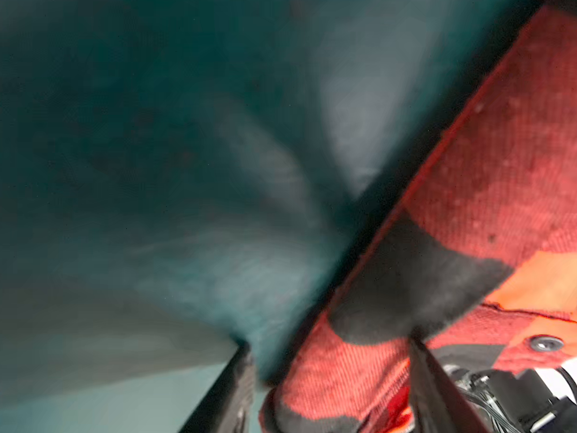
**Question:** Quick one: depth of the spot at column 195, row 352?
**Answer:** 9.1 cm

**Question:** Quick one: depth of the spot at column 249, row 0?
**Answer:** 3.4 cm

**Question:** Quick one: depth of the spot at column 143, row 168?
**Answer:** 4.6 cm

